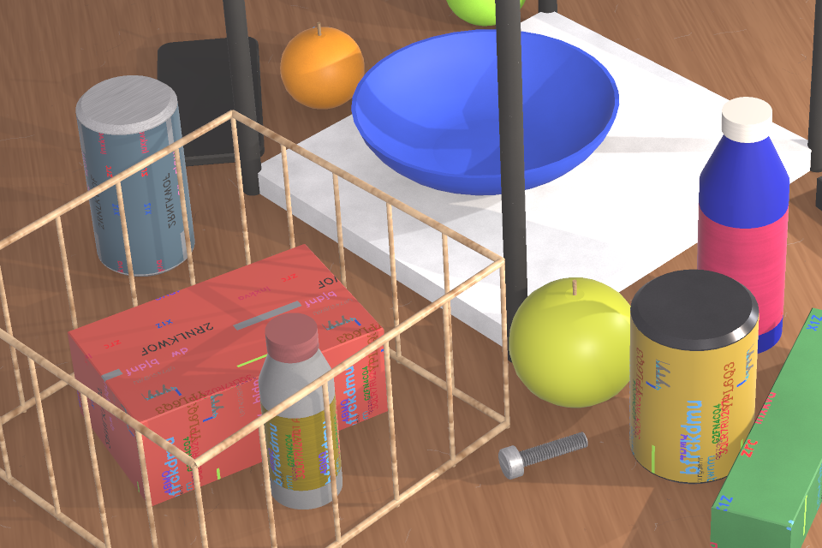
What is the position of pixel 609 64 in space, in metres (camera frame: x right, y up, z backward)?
(0.143, 0.151, -1.857)

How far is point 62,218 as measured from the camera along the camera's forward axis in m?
1.768

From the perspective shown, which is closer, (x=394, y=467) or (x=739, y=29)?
(x=394, y=467)

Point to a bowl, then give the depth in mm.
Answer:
(456,116), 1805 mm

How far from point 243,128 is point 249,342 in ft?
0.804

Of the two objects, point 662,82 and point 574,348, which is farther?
point 662,82

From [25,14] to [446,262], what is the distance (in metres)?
0.584

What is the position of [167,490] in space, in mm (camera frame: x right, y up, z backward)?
(-145, -129, -1529)

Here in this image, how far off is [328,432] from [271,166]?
37.7cm

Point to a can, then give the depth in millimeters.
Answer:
(149, 194), 1668 millimeters

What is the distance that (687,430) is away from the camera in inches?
58.77

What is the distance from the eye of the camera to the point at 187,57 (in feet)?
6.264

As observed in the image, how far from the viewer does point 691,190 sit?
1.729 m

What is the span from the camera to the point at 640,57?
186.2 cm

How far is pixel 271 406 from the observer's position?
148.0 cm

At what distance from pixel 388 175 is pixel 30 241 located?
0.814 feet

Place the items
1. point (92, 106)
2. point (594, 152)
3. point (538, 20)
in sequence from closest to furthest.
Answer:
point (92, 106) < point (594, 152) < point (538, 20)

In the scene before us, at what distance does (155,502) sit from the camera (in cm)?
152.9

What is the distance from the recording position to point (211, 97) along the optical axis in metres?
1.865
